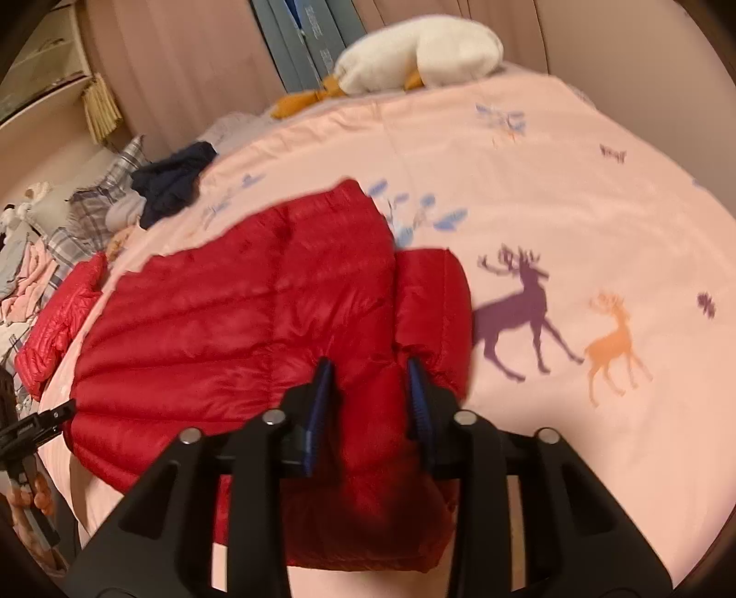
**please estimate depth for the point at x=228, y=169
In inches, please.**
25.4 in

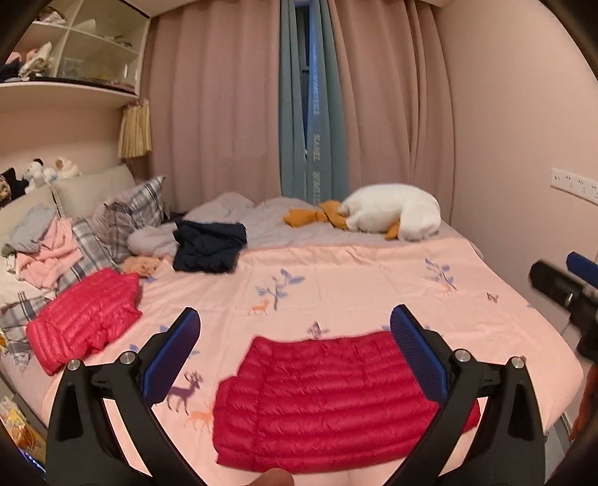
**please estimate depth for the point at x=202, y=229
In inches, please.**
33.7 in

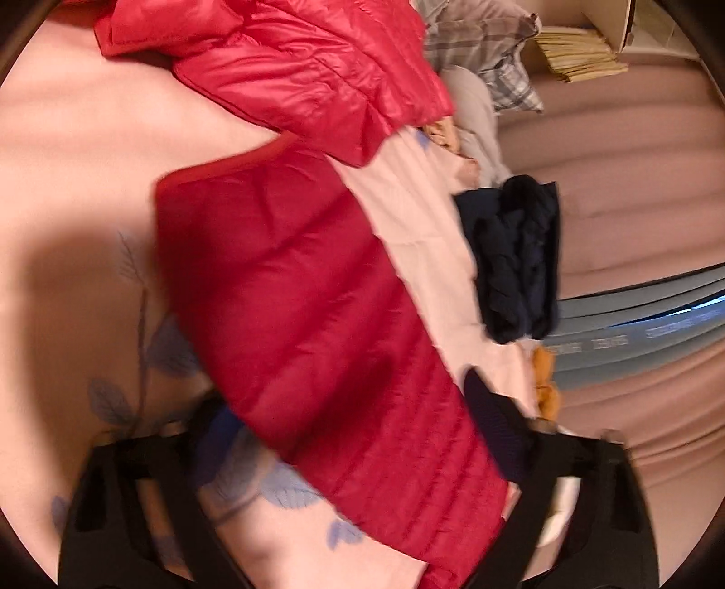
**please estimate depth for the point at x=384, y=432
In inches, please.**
5.2 in

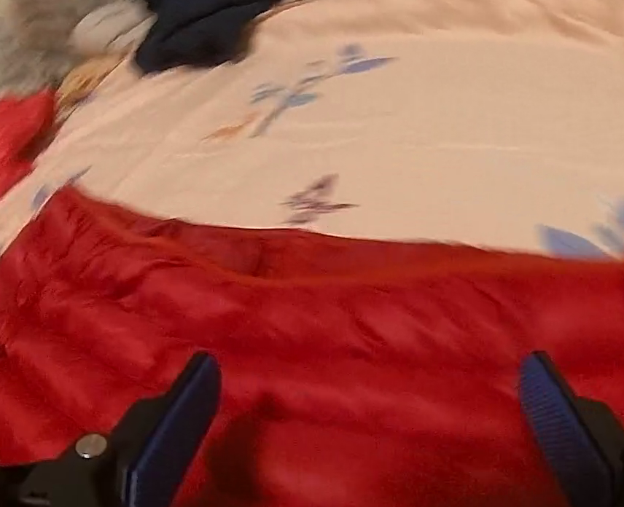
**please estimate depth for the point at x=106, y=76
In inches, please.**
31.3 in

